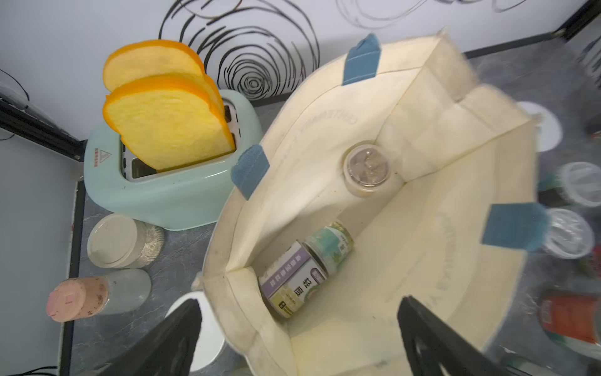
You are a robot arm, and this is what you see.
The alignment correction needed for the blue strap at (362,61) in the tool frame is 0.06m to the right and 0.10m up.
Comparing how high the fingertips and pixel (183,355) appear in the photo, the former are higher.
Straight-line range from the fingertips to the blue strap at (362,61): 0.22m.
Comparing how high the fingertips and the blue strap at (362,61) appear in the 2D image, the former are lower.
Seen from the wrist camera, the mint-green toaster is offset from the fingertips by 0.15m to the left.
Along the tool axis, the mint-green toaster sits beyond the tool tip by 0.17m.
